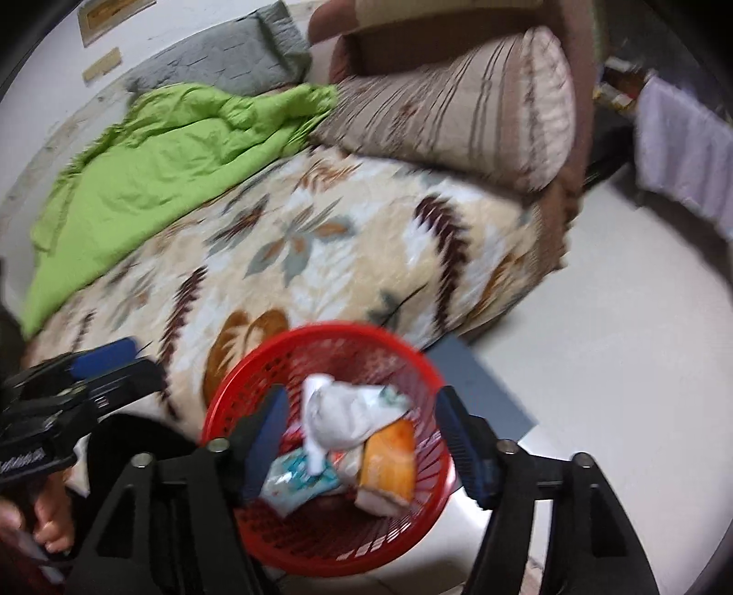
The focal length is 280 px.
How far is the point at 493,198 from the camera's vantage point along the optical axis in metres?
0.339

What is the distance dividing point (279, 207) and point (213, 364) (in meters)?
0.303

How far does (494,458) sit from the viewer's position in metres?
0.072

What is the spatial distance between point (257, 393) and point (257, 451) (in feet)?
0.639

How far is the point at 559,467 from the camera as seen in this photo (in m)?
0.065

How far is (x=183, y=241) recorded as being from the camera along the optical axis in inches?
17.55

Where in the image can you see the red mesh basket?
[320,530]

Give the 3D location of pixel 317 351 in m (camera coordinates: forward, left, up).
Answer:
(0.263, 0.042, -0.034)

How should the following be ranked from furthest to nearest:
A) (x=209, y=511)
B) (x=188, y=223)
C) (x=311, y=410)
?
(x=188, y=223) > (x=311, y=410) > (x=209, y=511)

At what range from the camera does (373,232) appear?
0.334m

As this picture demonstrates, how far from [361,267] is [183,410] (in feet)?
0.844

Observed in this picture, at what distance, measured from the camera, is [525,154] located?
27.4cm

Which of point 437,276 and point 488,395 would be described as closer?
point 437,276

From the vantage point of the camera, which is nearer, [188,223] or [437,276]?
[437,276]

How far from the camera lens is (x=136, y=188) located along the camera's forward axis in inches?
21.46

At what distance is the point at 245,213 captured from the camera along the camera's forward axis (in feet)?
1.558

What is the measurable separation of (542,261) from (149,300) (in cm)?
68.4

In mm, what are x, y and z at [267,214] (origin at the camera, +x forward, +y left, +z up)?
(441, 161, 175)
